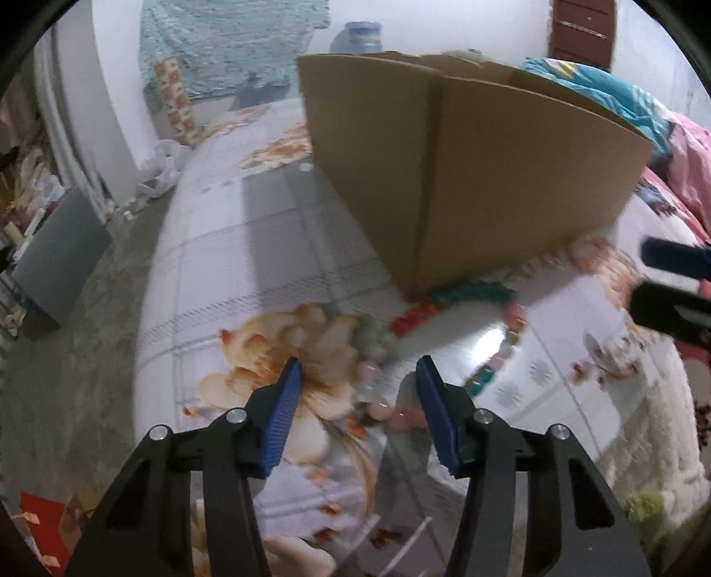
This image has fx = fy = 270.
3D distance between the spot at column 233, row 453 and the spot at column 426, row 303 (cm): 11.7
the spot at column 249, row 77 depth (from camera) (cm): 130.1
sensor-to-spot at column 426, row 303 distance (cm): 14.4
